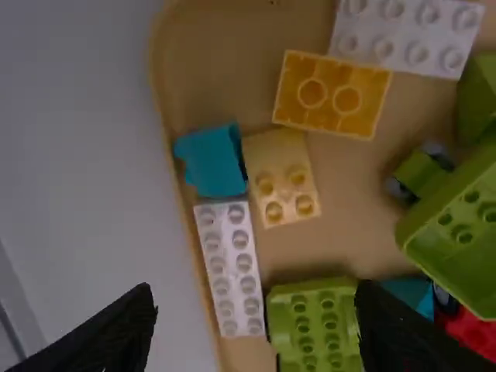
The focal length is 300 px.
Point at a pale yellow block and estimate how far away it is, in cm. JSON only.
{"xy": [280, 177], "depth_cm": 15.6}
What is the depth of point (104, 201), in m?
0.185
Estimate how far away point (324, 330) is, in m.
0.178
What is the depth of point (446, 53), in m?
0.142
